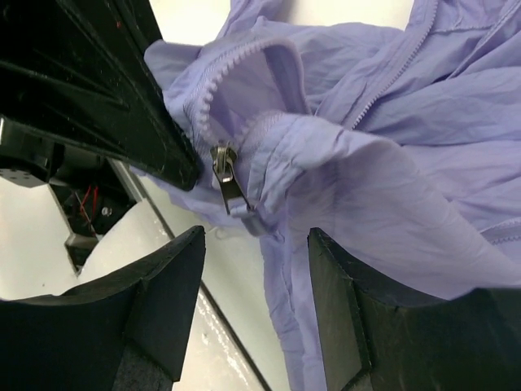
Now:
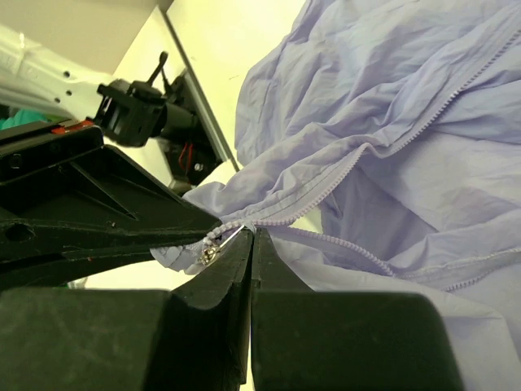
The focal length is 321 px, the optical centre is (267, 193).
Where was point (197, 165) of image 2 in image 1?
[105, 210]
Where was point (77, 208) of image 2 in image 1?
moved
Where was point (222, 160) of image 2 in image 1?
[136, 201]
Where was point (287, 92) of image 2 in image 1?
hidden
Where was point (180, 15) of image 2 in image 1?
hidden
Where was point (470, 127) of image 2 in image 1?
[395, 134]
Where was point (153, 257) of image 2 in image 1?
moved
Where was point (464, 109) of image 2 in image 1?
[388, 117]
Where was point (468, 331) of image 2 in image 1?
hidden
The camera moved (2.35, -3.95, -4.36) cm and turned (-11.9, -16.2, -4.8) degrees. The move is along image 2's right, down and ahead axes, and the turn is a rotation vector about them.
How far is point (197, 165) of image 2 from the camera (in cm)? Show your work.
Match in image 1: (105, 210)
Lens distortion: small
Without the rotation = (105, 210) rotated by (11.9, 16.2, 4.8) degrees = (208, 135)
Shift in y = 135 - 165 = -30 px
Pixels from centre = 135 - 193 = -58 px
Depth = (focal length · move down - pixels from centre · move ahead) / shift = (321 · (-3.95) - (-58) · (-4.36)) / (-30) = (-1267.95 - 252.88) / (-30) = -1520.83 / (-30) = 50.7 cm
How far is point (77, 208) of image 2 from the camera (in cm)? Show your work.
Match in image 1: it moved, so can't triangulate
Depth by eye ≈ 14.7 cm
